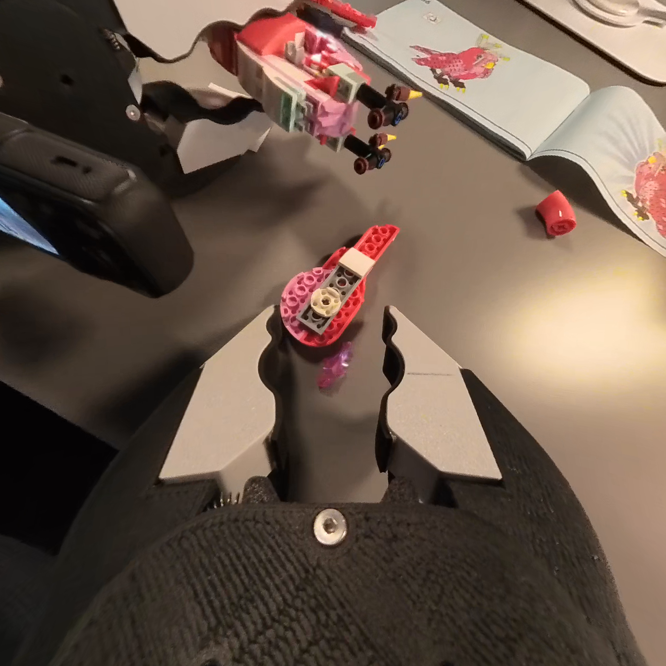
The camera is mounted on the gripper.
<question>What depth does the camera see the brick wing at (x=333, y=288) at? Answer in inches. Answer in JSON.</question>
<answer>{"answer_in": 6.0}</answer>
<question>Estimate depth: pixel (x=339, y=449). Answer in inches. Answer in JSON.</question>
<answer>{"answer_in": 5.4}</answer>
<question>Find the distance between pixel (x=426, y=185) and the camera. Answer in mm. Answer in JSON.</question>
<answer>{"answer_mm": 201}</answer>
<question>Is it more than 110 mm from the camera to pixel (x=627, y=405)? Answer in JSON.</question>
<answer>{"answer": true}</answer>
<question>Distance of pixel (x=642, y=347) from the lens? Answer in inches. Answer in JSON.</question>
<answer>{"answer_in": 6.8}</answer>
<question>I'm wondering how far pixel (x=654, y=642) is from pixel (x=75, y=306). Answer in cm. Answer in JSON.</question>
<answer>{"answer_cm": 31.5}</answer>
